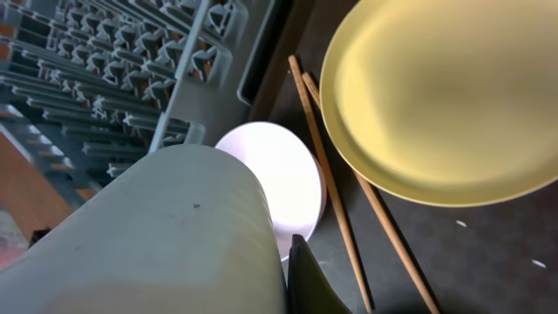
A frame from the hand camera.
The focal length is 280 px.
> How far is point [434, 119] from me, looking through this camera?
21.9 cm
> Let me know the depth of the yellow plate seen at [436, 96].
21.9 cm
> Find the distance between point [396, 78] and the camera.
23.4 cm
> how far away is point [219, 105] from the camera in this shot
26.5 cm
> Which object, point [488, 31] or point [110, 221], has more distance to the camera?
point [488, 31]
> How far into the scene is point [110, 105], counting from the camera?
29.1 cm
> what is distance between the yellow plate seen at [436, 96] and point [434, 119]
1.8 cm
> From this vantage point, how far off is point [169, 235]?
6.8 cm
